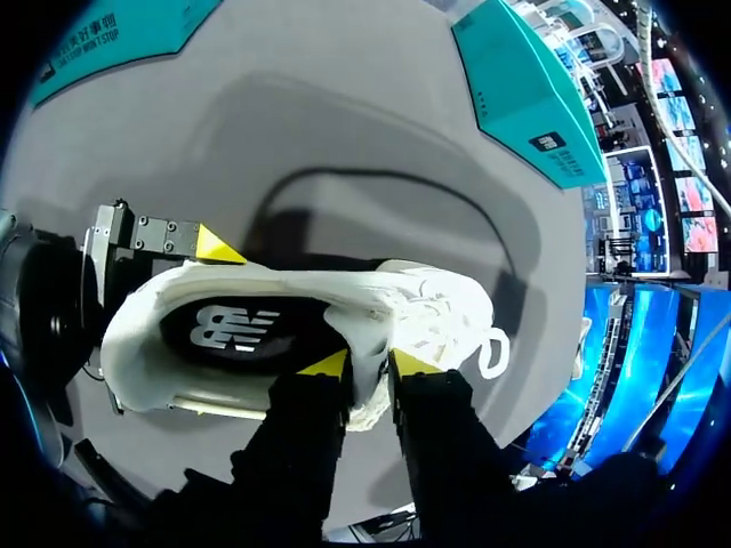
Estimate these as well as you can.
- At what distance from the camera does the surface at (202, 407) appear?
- 8.7 centimeters
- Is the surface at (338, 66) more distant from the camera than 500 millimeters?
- No
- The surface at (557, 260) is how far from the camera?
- 41.6 centimeters
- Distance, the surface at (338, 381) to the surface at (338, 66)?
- 28.9 centimeters
